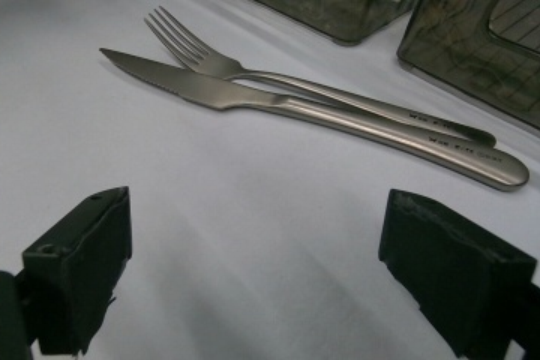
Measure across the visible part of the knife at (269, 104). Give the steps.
True span ≈ 22.0 cm
Opposite edges: (110, 59), (529, 178)
Span in the image = √((529 - 110)² + (178 - 59)²) = 436 px
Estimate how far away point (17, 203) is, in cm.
14.8
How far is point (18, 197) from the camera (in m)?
0.150
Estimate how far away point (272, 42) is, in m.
0.210
